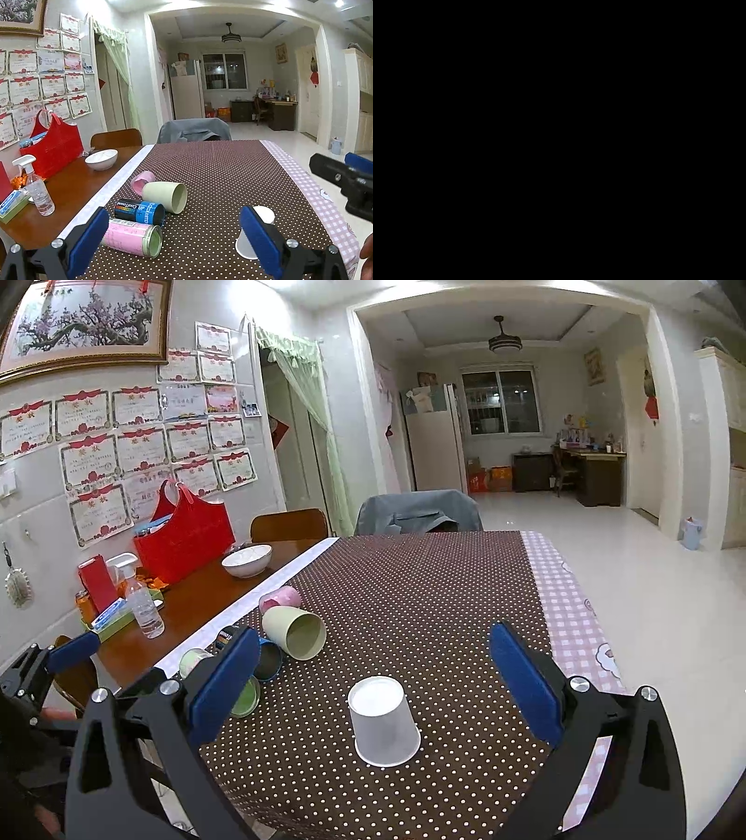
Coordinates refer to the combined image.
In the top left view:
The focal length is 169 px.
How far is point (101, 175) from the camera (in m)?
0.690
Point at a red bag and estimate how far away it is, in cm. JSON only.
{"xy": [54, 147], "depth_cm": 78.1}
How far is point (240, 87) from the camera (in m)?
4.523
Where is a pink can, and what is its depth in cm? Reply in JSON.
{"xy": [133, 238], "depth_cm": 28.3}
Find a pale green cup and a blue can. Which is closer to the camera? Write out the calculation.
Pale green cup: pixel (167, 195), depth ≈ 39.4 cm
Blue can: pixel (141, 212), depth ≈ 35.5 cm
Depths: 35.5 < 39.4
Closer to the camera: blue can
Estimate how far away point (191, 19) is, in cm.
267.0
